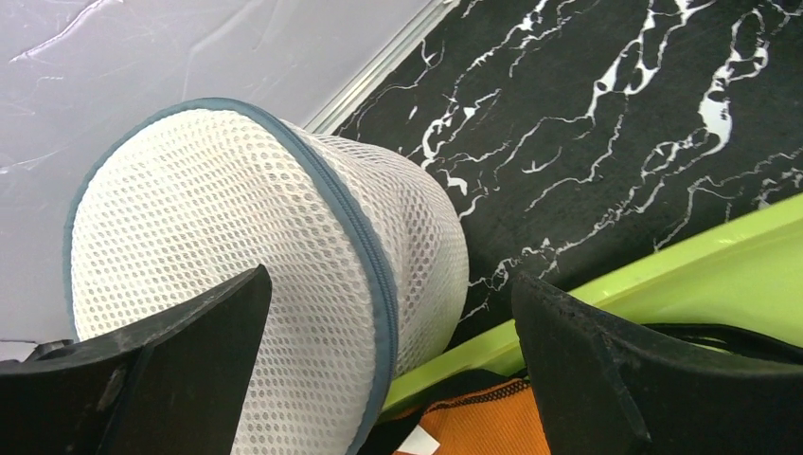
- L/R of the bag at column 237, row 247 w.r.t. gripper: left
